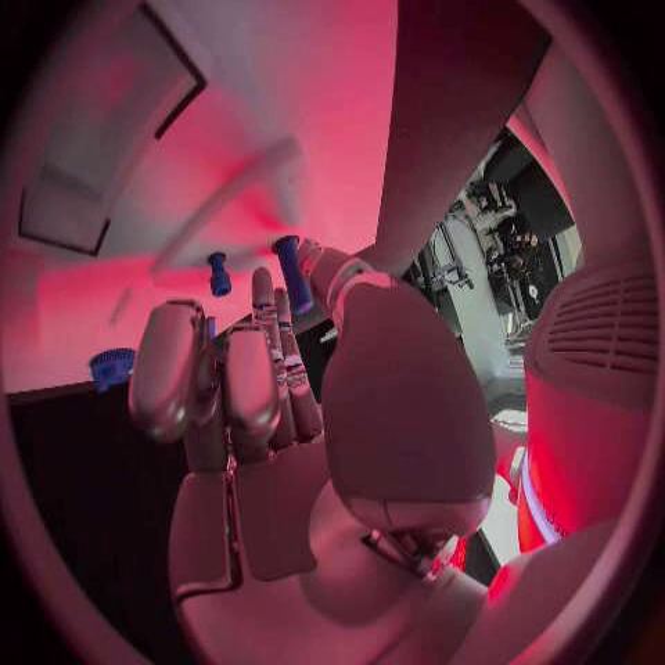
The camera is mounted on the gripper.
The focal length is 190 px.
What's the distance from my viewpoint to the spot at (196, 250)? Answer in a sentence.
The depth of the spot at (196, 250) is 0.087 m.
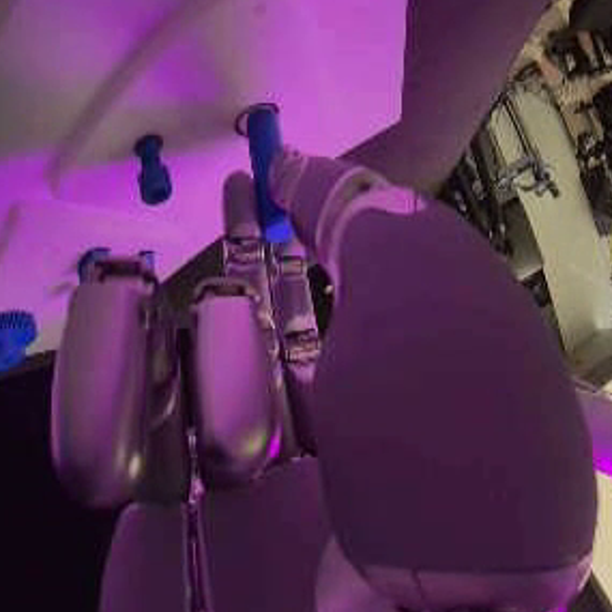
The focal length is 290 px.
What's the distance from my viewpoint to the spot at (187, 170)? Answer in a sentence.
The depth of the spot at (187, 170) is 0.135 m.
